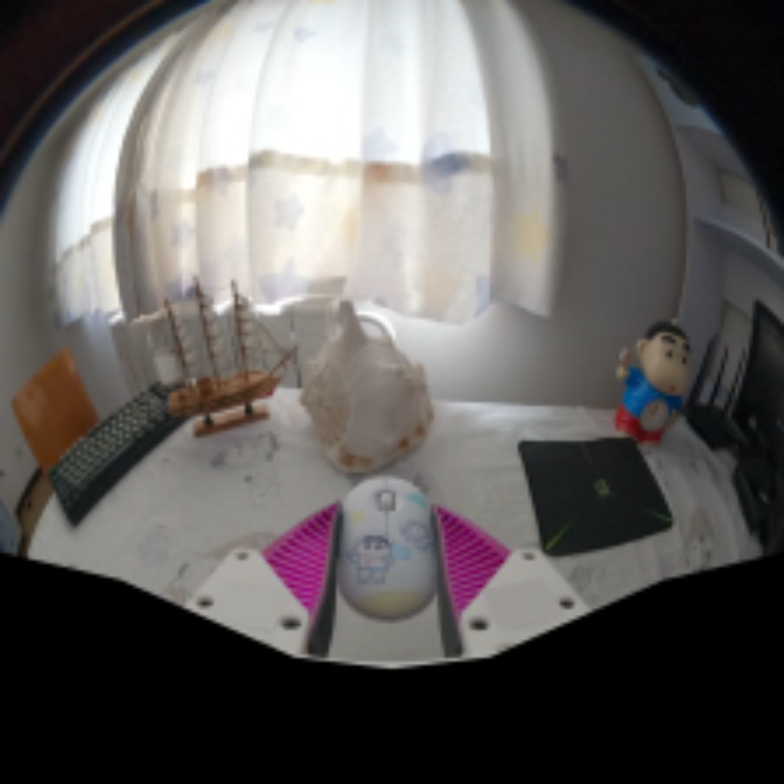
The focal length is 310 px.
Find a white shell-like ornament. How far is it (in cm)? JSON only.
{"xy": [369, 407], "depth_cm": 35.8}
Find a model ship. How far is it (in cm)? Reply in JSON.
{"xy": [222, 400], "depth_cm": 40.4}
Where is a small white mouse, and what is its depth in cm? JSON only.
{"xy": [386, 568], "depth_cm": 10.4}
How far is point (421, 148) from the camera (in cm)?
42.3
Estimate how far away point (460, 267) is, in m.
0.502
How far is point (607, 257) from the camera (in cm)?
54.6
